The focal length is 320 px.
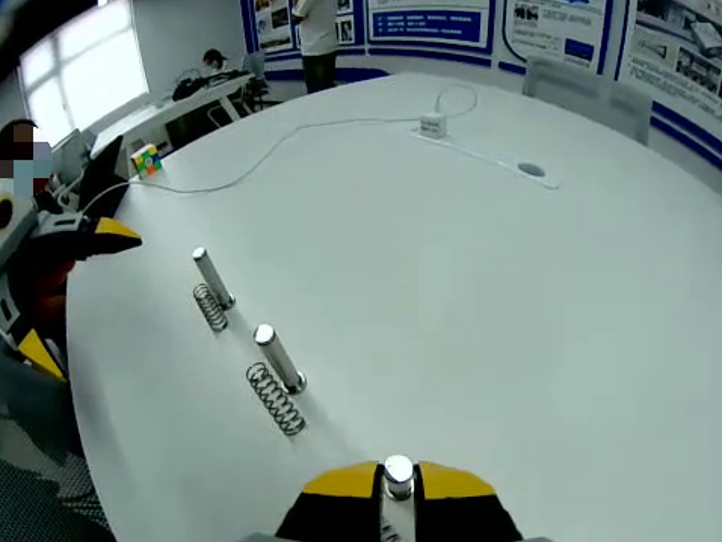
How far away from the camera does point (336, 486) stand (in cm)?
8.2

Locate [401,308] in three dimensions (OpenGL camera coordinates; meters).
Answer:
(0.029, -0.027, -0.229)

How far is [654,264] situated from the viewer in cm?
23.9

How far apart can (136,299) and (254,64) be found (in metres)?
3.353

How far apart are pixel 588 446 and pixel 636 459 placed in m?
0.042

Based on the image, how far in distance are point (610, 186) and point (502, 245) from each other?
0.285m

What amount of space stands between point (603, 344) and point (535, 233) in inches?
5.34

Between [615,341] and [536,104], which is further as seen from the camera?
[536,104]

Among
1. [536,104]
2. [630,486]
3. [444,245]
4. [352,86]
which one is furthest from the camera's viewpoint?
[352,86]

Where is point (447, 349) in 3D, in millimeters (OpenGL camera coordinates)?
(57, -51, -200)

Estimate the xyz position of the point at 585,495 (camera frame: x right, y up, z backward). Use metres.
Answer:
(0.126, -0.125, -0.113)

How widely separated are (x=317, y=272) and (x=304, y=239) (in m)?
0.052

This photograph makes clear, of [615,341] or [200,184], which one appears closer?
[615,341]

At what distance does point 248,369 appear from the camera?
0.188 metres

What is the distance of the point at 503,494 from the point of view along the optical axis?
0.127m

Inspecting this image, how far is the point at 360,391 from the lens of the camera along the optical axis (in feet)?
0.609

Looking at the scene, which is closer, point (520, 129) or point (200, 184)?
point (200, 184)

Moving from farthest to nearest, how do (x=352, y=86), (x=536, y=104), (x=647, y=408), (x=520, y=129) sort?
1. (x=352, y=86)
2. (x=536, y=104)
3. (x=520, y=129)
4. (x=647, y=408)

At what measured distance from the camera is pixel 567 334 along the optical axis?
19.6 centimetres

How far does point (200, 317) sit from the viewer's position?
0.804 feet

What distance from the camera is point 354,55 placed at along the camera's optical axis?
8.239ft

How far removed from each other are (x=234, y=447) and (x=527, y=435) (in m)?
0.179

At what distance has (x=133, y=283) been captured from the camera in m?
0.296
